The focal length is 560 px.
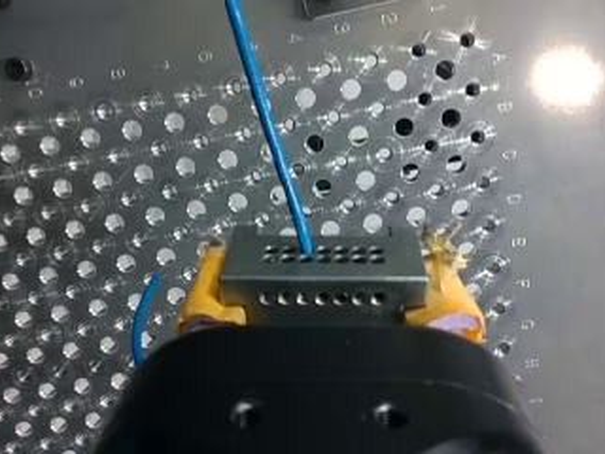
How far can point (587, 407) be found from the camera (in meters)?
0.27

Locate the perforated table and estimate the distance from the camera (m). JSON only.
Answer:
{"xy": [65, 190], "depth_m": 0.273}

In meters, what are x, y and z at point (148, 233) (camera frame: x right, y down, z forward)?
(-0.074, 0.003, 0.273)

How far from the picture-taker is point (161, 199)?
0.881 feet

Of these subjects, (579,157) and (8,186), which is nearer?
(579,157)

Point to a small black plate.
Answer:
(348, 6)

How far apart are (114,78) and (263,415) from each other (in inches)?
8.61

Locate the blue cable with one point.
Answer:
(267, 122)

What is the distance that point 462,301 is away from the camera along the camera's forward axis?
0.387ft

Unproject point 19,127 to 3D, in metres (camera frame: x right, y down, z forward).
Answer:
(-0.130, -0.046, 0.267)

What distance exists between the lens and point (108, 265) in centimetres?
28.0

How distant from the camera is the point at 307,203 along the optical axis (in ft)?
0.86

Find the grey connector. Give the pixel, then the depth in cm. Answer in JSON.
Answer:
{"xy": [324, 258], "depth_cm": 12.5}

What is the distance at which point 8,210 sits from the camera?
0.912 feet

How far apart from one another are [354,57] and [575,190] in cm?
11.3

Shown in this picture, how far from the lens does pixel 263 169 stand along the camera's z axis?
0.853 ft

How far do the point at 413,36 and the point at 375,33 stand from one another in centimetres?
1.6

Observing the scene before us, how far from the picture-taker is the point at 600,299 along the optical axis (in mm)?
258

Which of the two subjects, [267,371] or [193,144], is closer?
[267,371]

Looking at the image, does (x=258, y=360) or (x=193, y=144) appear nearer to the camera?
(x=258, y=360)

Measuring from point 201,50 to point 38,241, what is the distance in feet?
0.40
